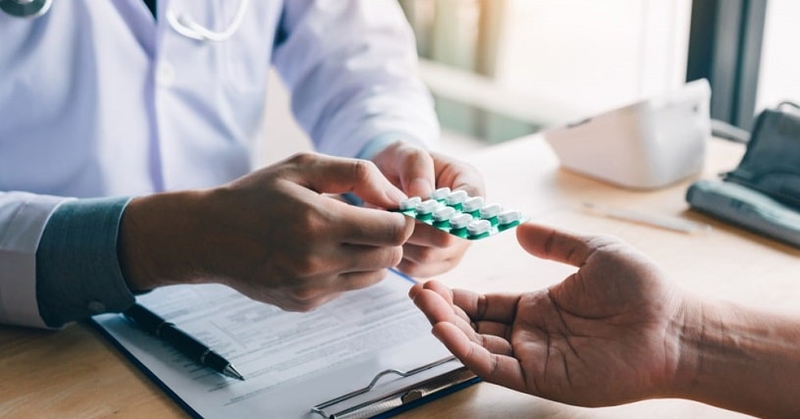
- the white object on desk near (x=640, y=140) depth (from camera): 1.190 m
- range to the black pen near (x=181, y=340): 0.938 m
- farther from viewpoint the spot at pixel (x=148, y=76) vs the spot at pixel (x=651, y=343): the spot at pixel (x=148, y=76)
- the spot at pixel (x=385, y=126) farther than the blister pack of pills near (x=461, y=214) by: 0.248 m
